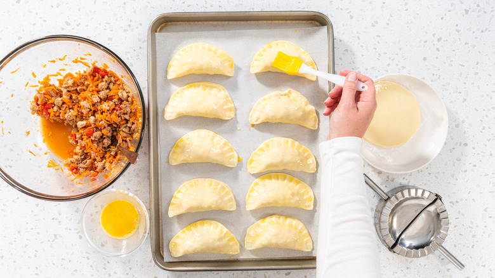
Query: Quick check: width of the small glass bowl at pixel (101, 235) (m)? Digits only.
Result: 0.114
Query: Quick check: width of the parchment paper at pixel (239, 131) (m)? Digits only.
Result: 0.278
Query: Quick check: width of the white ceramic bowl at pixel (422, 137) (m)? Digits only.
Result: 0.160
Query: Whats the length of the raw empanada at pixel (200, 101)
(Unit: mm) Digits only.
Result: 109
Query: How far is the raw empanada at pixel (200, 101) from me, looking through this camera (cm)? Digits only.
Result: 69.1
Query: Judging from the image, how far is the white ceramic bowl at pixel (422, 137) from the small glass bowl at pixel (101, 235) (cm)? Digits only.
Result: 57.9
